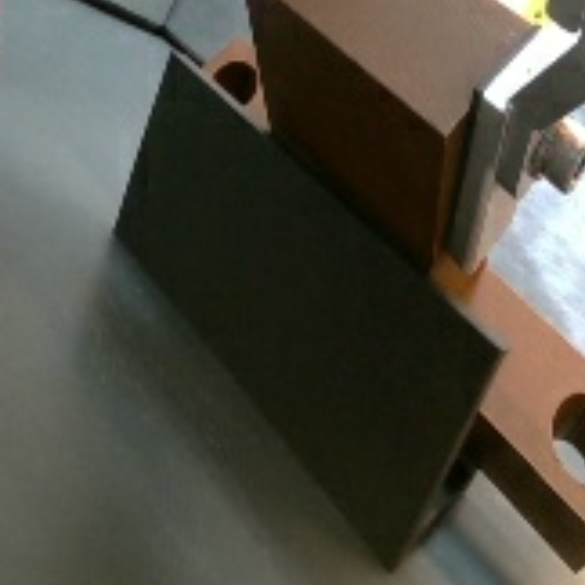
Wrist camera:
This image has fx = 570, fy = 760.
point <380, 178> depth value = 0.128 m
range to point <431, 207> = 0.119 m
point <380, 178> ↔ point <218, 5> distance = 0.436 m
closer one (the fixture at <308, 326>, point <113, 66>) = the fixture at <308, 326>
far object point <218, 5> vs point <344, 178> = point <218, 5>
